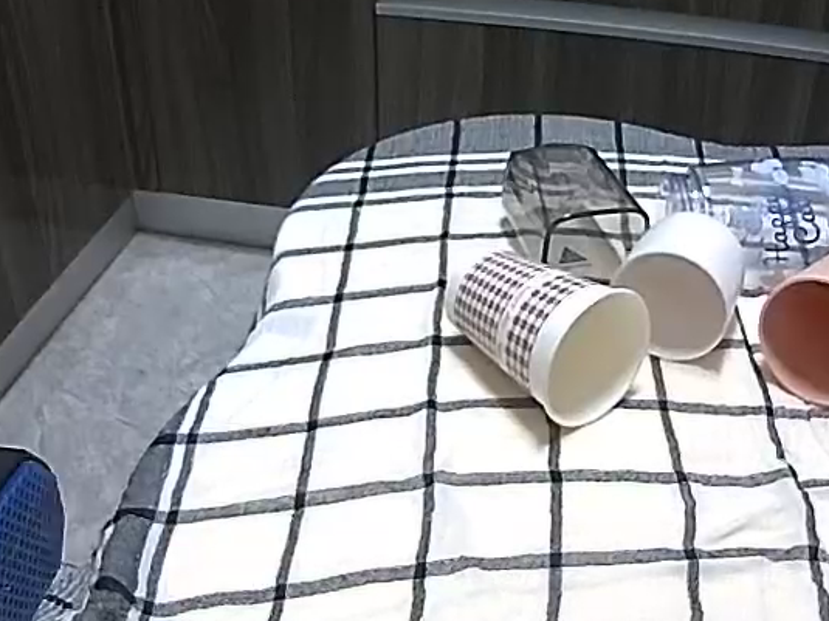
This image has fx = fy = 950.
Q1. If you were moving the white cup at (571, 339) instead, would you move it left or right, as the camera sees it, to put it dead centre?
A1. left

Q2. If the photo were rotated a quarter turn clockwise, would the white cup end up nearer the top or bottom?
A2. bottom

